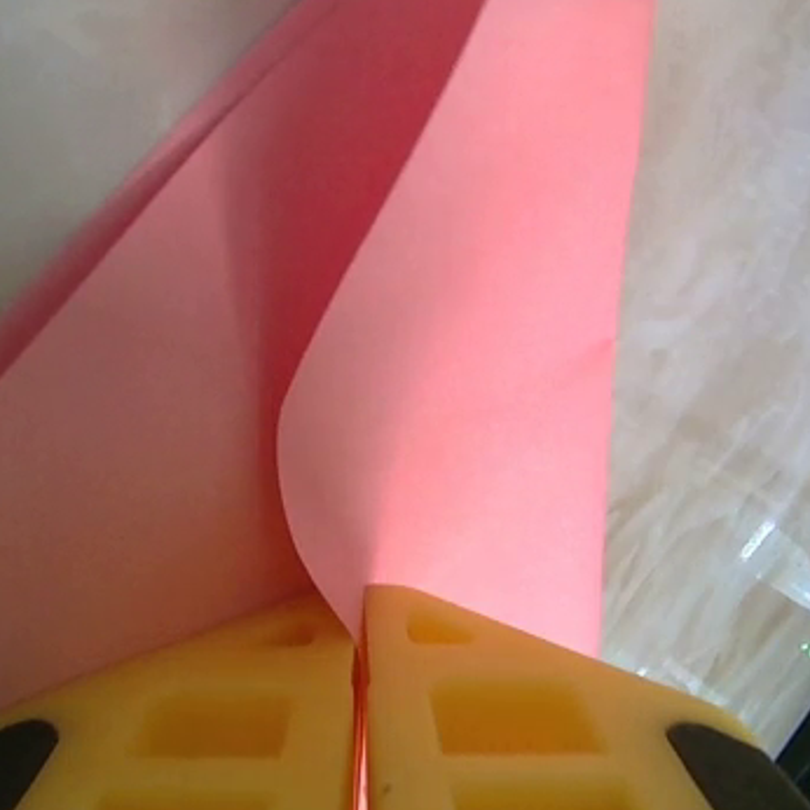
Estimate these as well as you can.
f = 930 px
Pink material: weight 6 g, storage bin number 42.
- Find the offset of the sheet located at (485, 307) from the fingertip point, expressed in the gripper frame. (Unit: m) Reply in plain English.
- Your fingertips get to the sheet located at (485, 307) if you move the hand 0.011m right, 0.034m up and 0.006m forward.
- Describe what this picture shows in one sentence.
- A yellow gripper with two jaws holds pink, paper-like material above a pale, marbled surface.
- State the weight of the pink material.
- The pink material weighs 6 g.
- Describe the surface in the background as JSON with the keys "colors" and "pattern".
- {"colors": ["white", "beige"], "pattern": "marbled"}
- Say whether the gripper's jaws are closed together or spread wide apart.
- The gripper's jaws are closed together, with the pink material pinched between them.
